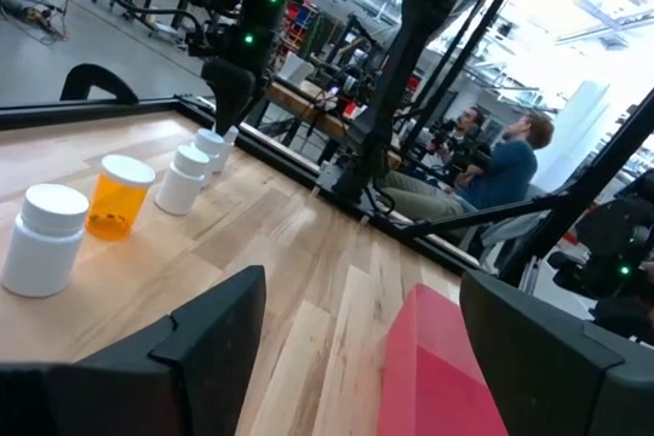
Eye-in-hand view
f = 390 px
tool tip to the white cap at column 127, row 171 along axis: 23.5 centimetres.
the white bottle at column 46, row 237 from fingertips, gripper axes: 19.4 centimetres to the left, then 3.9 centimetres down, then 13.2 centimetres forward.
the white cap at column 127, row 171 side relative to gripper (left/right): Left.
